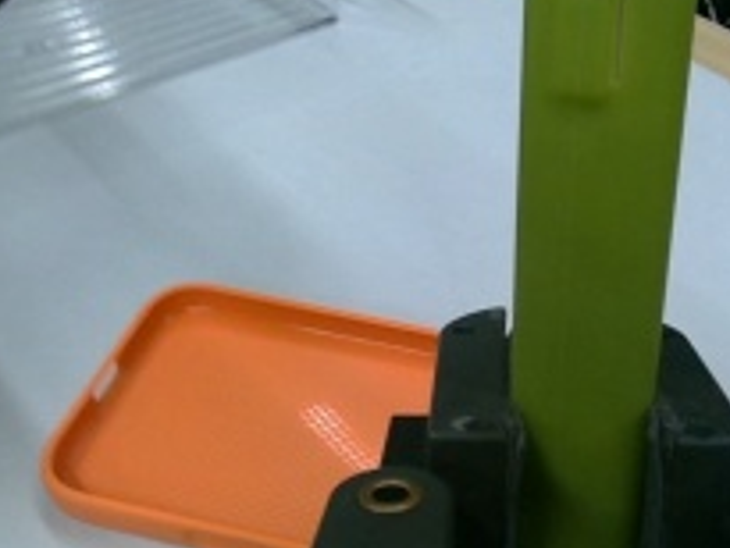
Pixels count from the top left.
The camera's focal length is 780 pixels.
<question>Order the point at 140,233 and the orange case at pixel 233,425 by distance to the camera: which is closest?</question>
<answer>orange case at pixel 233,425</answer>
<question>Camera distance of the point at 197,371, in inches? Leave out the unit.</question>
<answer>8.9</answer>
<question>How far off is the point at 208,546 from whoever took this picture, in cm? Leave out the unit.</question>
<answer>18.5</answer>
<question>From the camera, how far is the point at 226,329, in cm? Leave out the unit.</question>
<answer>23.6</answer>
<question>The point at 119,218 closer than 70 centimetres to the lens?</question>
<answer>yes</answer>
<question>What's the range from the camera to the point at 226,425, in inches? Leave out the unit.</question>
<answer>8.3</answer>
